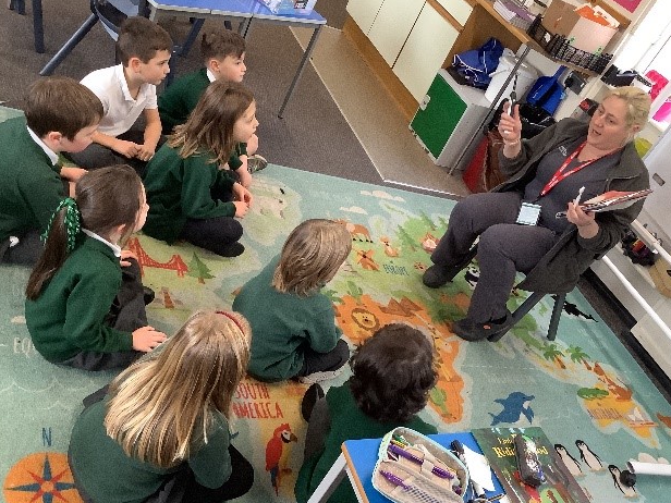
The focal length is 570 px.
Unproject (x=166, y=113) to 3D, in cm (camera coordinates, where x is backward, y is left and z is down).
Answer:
(-283, 84, -68)

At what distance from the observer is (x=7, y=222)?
196 centimetres

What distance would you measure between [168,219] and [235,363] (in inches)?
50.1

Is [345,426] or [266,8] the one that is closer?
[345,426]

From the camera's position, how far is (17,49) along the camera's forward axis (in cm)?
323

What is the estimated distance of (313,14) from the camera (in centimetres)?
334

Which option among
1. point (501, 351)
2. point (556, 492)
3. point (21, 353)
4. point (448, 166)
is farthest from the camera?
point (448, 166)

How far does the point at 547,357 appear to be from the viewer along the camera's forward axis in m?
2.99

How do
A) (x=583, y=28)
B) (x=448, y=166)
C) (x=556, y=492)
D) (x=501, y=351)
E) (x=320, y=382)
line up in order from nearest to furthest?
1. (x=556, y=492)
2. (x=320, y=382)
3. (x=501, y=351)
4. (x=583, y=28)
5. (x=448, y=166)

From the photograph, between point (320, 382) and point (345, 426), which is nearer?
point (345, 426)

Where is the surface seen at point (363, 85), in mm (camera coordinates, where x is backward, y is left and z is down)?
(-4756, -231, -1382)

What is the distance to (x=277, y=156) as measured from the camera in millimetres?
3384

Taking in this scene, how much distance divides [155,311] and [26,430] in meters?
0.62

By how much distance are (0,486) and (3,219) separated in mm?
889

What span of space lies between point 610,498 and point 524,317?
41.1 inches

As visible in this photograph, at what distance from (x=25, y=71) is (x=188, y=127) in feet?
4.79

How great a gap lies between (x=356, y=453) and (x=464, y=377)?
145cm

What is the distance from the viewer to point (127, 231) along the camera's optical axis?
5.62 ft

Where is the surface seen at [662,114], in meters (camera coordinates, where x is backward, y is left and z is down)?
(-3.29, -1.88, -0.79)

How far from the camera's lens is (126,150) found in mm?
2558

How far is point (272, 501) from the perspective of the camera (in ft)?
5.93

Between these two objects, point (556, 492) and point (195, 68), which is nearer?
point (556, 492)

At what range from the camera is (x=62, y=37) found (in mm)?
3507
